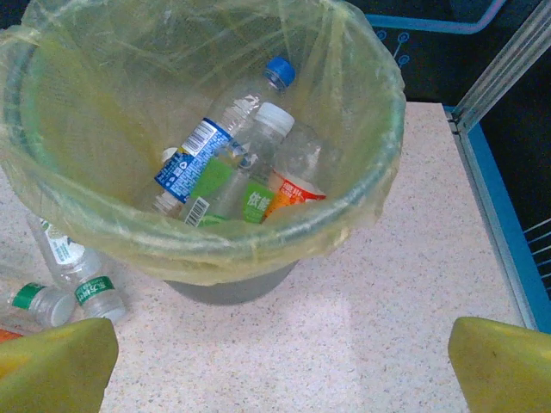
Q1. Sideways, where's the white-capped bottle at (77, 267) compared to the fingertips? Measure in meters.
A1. 0.229 m left.

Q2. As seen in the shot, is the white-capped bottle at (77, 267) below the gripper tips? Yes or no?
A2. No.

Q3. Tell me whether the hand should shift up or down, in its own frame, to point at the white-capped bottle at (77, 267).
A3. Down.

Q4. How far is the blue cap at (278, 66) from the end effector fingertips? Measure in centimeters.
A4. 29.6 cm.

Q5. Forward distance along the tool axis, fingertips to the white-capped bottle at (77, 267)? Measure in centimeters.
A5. 24.4 cm.

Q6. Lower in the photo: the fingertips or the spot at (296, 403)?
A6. The spot at (296, 403).

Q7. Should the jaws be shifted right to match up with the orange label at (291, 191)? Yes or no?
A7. Yes.

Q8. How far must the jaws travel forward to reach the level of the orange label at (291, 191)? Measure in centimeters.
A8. 21.2 cm.

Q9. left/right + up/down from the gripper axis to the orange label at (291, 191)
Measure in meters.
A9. 0.011 m right; 0.048 m down.

